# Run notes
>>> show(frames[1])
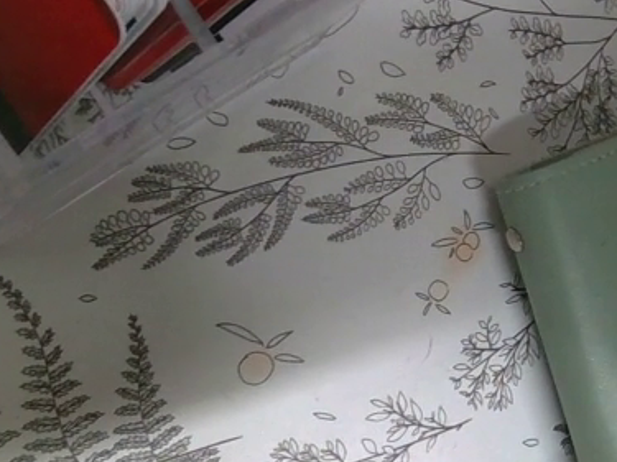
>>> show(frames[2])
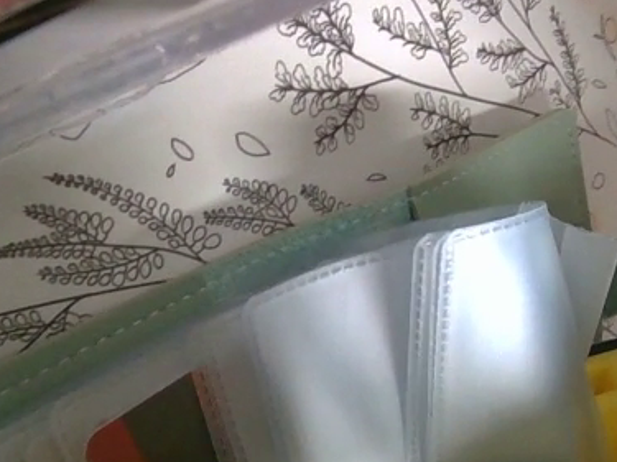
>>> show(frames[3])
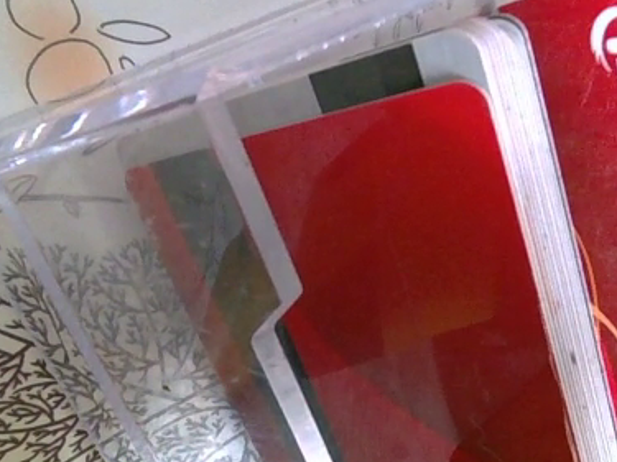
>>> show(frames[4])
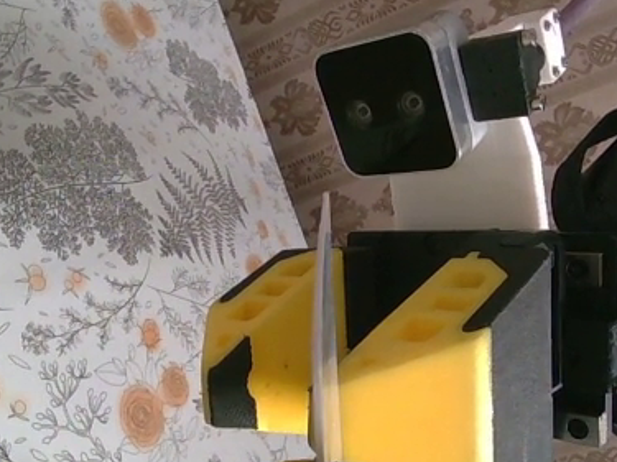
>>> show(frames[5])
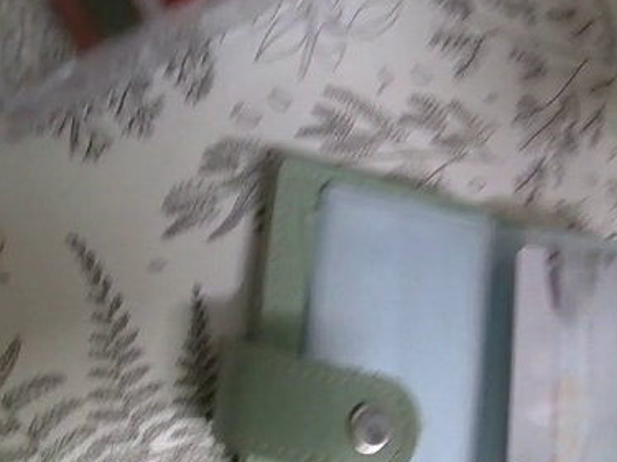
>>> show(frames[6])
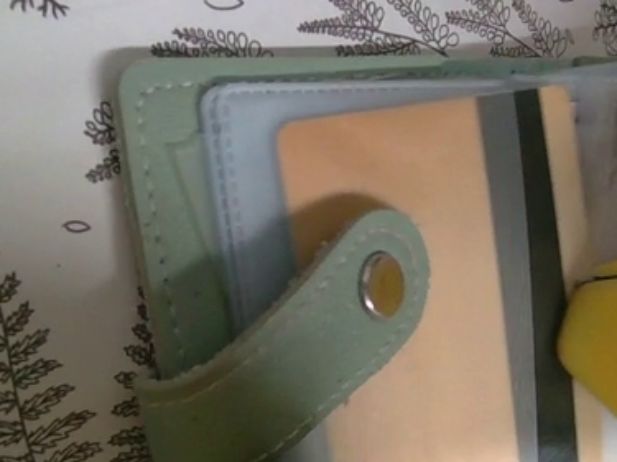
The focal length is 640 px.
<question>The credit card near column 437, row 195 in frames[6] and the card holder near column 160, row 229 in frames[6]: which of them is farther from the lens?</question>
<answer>The credit card.</answer>
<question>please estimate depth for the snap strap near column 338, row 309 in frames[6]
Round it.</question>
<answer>9 cm.</answer>
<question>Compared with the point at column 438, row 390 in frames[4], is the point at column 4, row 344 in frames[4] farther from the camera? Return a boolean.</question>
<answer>True</answer>
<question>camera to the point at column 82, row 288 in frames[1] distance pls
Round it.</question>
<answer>14 cm.</answer>
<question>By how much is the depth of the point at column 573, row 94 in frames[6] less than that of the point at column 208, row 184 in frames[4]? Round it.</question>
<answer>42 cm.</answer>
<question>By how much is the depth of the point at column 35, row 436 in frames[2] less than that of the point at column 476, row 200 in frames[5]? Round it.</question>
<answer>11 cm.</answer>
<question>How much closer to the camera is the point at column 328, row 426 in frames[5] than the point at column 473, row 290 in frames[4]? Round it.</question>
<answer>2 cm.</answer>
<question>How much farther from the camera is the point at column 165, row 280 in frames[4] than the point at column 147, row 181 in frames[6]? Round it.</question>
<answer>37 cm.</answer>
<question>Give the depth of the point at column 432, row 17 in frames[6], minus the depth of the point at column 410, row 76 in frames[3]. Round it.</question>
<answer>5 cm.</answer>
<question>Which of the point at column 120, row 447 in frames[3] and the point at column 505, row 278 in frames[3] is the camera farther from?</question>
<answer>The point at column 120, row 447 in frames[3].</answer>
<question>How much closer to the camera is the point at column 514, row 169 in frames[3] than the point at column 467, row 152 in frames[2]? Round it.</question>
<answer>8 cm.</answer>
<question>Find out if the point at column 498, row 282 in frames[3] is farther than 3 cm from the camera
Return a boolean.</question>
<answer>True</answer>
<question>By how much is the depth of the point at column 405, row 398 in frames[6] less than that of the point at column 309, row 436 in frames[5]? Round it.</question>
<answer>2 cm.</answer>
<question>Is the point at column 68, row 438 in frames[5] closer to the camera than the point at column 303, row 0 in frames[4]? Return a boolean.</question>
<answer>True</answer>
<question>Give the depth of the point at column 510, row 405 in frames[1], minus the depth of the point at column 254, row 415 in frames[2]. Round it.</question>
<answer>8 cm.</answer>
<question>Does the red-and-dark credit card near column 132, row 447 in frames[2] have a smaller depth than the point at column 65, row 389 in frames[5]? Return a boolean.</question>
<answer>True</answer>
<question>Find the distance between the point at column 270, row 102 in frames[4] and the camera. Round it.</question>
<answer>78 cm.</answer>
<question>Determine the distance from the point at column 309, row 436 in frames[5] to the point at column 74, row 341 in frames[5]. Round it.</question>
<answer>5 cm.</answer>
